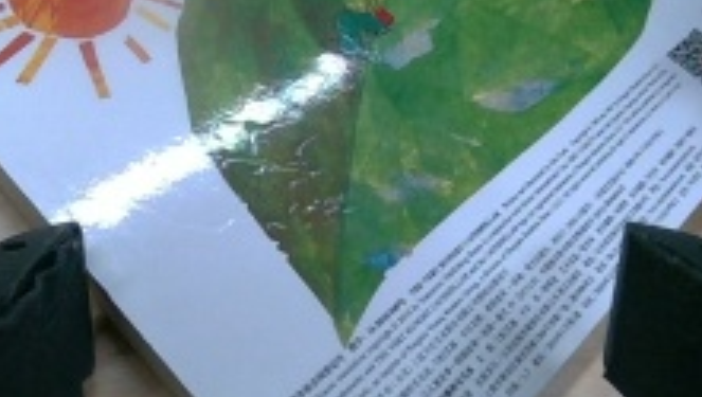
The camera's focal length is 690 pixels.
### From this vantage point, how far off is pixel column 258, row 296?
Around 4 inches.

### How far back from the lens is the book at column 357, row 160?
The depth is 5 inches.

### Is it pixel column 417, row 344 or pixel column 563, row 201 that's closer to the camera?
It's pixel column 417, row 344.

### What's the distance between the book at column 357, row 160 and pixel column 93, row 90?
Best guess: 2 inches.

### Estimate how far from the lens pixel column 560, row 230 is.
Around 5 inches.

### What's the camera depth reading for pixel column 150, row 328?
4 inches, roughly.

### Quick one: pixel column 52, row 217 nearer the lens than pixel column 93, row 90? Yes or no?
Yes

